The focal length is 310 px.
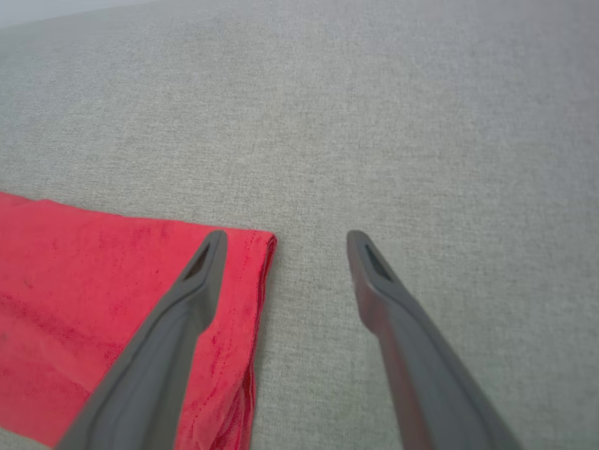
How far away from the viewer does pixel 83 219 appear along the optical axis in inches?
8.25

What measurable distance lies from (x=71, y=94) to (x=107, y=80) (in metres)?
0.04

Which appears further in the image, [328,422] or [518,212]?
[518,212]

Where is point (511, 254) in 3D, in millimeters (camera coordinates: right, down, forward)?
(121, 17, 179)

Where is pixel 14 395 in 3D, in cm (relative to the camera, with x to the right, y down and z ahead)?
(-17.8, 10.7, 17.4)

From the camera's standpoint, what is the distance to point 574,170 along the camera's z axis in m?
0.20

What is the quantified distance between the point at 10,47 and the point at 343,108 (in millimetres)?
447

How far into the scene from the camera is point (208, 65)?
27.0cm

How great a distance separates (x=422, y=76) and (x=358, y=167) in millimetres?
99

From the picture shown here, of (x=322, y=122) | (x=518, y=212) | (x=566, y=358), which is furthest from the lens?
(x=322, y=122)

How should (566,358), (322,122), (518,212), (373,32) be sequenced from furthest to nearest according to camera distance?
(373,32) → (322,122) → (518,212) → (566,358)

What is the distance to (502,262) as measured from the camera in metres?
0.18

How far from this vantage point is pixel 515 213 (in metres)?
0.19

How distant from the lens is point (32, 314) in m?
0.19

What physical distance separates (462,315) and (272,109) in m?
0.19

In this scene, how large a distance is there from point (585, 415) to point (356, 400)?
0.358 ft

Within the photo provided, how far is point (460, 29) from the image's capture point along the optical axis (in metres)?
0.26

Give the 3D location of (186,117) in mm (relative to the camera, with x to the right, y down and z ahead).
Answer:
(-93, -89, 243)

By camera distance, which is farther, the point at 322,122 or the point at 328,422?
the point at 322,122

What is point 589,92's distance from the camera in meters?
0.23

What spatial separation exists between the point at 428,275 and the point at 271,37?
249 millimetres

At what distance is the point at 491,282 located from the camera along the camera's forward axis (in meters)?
0.17

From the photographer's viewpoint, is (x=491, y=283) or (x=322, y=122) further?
(x=322, y=122)
